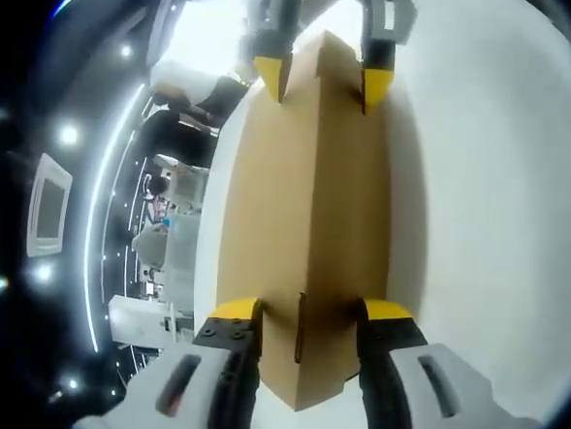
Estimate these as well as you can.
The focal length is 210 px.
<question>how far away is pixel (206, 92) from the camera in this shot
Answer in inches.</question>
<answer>60.3</answer>
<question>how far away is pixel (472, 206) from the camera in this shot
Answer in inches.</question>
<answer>3.8</answer>
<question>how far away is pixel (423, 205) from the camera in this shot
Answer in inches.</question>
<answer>5.2</answer>
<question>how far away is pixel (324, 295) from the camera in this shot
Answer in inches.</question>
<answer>3.9</answer>
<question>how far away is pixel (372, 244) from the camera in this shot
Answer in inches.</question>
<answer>5.2</answer>
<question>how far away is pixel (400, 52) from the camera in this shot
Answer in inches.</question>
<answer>6.2</answer>
